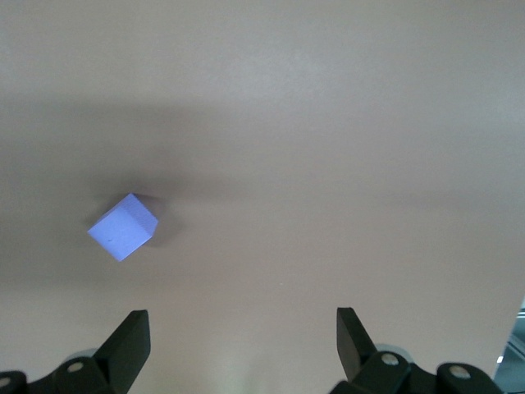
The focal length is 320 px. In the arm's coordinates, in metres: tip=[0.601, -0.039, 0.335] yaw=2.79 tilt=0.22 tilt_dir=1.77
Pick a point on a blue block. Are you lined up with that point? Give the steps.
Blue block: pixel (128, 225)
Going straight down, the gripper lands at: (228, 171)
Error right in the image ≈ -0.139 m
Error up in the image ≈ -0.056 m
Image right, in the arm's axes = (cos(yaw), sin(yaw)) = (cos(2.79), sin(2.79)) = (-0.939, 0.344)
Image up, in the arm's axes = (-sin(yaw), cos(yaw)) = (-0.344, -0.939)
Move = error right × image right + error up × image up = -0.139 × (-0.939, 0.344) + (-0.056) × (-0.344, -0.939) = (0.150, 0.005) m
Goal = tip + move = (0.601, -0.039) + (0.150, 0.005) = (0.751, -0.034) m
Distance to move = √(0.150² + 0.005²) = 0.150 m
Lined up (within 0.02 m)? 0.150 ≥ 0.02, so no
